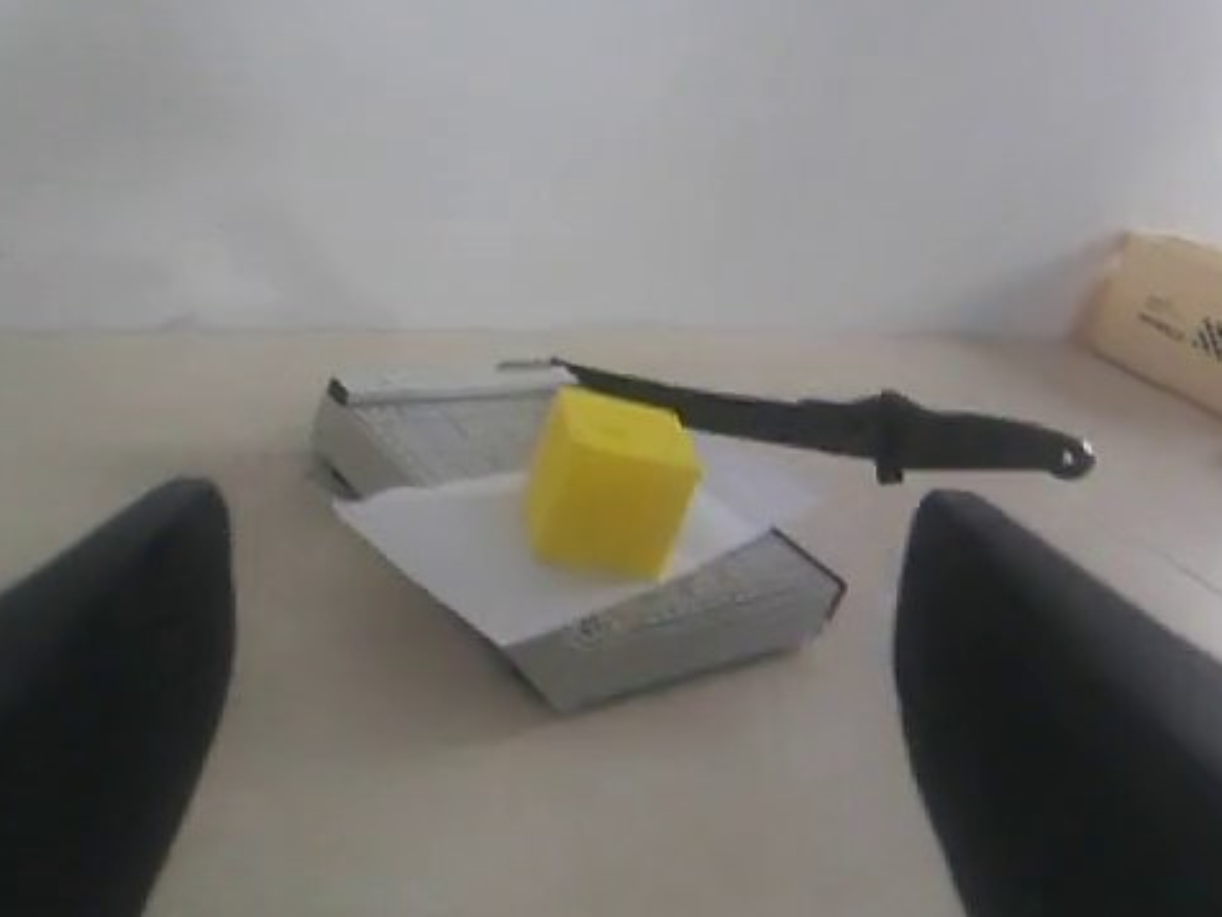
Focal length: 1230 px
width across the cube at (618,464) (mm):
73
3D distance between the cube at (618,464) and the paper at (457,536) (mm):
79
